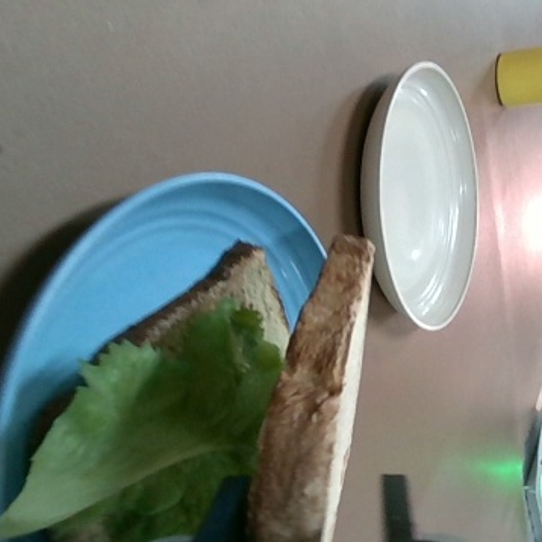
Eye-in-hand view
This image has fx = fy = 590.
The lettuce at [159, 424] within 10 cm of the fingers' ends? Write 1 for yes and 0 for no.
1

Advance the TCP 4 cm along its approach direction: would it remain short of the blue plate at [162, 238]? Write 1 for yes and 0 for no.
1

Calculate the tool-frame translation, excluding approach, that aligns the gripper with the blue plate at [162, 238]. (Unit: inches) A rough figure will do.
To center the blue plate at [162, 238] on the tool axis, the gripper moves 3 in to the left and 3 in up.

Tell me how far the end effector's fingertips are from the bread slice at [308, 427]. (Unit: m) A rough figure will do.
About 0.04 m.

